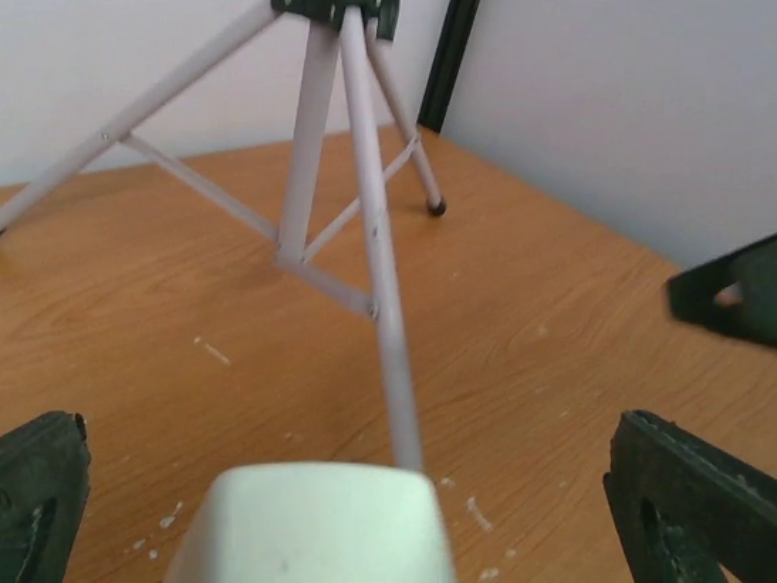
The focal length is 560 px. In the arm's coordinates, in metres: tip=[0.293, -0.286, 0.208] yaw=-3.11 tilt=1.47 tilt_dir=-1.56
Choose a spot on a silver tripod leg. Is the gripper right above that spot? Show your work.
Silver tripod leg: at (385, 78)
Spot straight below the gripper: (343, 452)
Error right in the picture: about 0.032 m
Error up in the picture: about 0.309 m
Picture right, in the arm's axes = (cos(yaw), sin(yaw)) = (cos(-3.11), sin(-3.11)) = (-1.000, -0.032)
Picture up, in the arm's axes = (-sin(yaw), cos(yaw)) = (0.032, -1.000)
Move = error right * picture right + error up * picture up = 0.032 * (-1.000, -0.032) + 0.309 * (0.032, -1.000) = (-0.022, -0.310) m
Target = tip + move = (0.293, -0.286) + (-0.022, -0.310) = (0.271, -0.596) m
Distance to move = sqrt((-0.022)^2 + (-0.310)^2) = 0.311 m
Lined up (within 0.02 m)? 0.311 >= 0.02, so no
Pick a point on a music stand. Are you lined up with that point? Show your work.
Music stand: at (352, 13)
Spot straight below the gripper: (343, 452)
Error right in the picture: about -0.001 m
Error up in the picture: about 0.239 m
Picture right, in the arm's axes = (cos(yaw), sin(yaw)) = (cos(-3.11), sin(-3.11)) = (-1.000, -0.032)
Picture up, in the arm's axes = (-sin(yaw), cos(yaw)) = (0.032, -1.000)
Move = error right * picture right + error up * picture up = -0.001 * (-1.000, -0.032) + 0.239 * (0.032, -1.000) = (0.009, -0.239) m
Target = tip + move = (0.293, -0.286) + (0.009, -0.239) = (0.302, -0.525) m
Distance to move = sqrt(0.009^2 + (-0.239)^2) = 0.239 m
Lined up (within 0.02 m)? 0.239 >= 0.02, so no
